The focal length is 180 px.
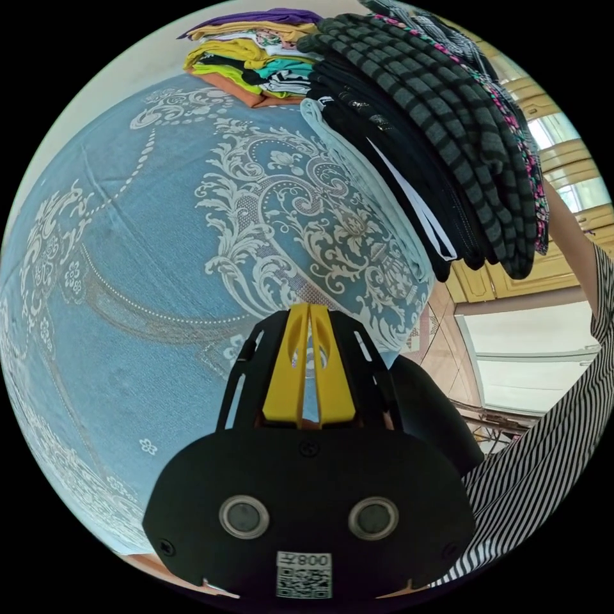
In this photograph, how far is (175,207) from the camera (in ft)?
0.428

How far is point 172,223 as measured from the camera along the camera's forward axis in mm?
130
